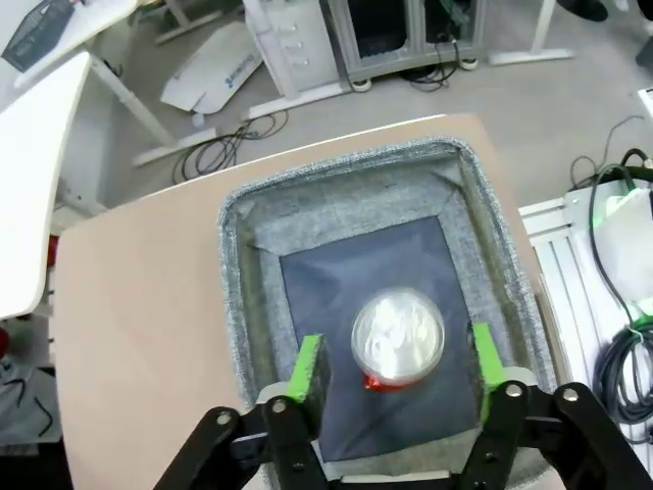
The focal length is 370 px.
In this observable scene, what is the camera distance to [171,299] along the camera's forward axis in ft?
1.270

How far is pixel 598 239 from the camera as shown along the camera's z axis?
0.419 metres

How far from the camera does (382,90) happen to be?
1445mm

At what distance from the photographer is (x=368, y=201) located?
352 millimetres

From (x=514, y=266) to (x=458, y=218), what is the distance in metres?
0.100

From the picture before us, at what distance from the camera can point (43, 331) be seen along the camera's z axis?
4.577 ft

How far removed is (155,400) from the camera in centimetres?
35.3

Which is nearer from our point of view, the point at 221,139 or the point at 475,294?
the point at 475,294

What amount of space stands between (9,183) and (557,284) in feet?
3.277

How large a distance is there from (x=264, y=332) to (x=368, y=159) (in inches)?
7.05

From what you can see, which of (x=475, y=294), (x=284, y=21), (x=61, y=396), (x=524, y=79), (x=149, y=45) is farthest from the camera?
(x=149, y=45)

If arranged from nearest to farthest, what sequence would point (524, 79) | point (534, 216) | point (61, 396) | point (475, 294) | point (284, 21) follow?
point (475, 294)
point (61, 396)
point (534, 216)
point (284, 21)
point (524, 79)

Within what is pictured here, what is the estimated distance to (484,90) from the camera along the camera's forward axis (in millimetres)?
1353

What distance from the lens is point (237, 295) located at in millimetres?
286

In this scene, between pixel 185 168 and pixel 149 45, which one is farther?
pixel 149 45

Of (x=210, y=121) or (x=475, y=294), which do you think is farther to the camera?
(x=210, y=121)

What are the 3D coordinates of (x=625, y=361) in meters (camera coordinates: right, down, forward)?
(0.407, 0.151, 0.368)

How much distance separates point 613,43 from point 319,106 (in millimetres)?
1657

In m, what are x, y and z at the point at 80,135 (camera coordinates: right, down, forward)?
(-1.231, -0.575, 1.500)

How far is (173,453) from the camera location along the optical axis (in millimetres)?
331

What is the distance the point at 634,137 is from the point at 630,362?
137.5 cm

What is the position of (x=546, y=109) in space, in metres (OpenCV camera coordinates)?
(0.912, -0.584, 1.271)

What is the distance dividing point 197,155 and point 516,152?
1.329m
